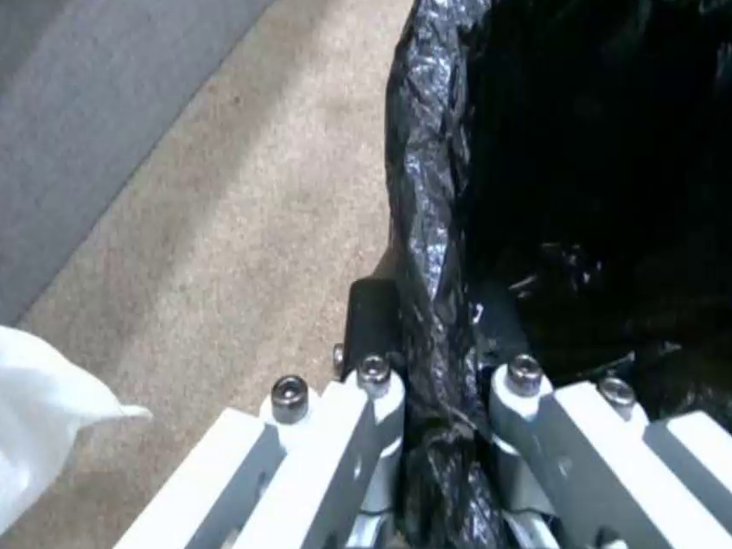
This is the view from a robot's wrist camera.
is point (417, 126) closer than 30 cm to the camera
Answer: yes
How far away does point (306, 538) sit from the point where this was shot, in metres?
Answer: That's 0.062 m.
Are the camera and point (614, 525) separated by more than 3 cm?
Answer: yes
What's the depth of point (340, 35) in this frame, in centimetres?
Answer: 46.5 cm from the camera.
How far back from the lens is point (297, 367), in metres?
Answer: Its depth is about 0.353 m.
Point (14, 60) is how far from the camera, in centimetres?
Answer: 28.6 cm or so.
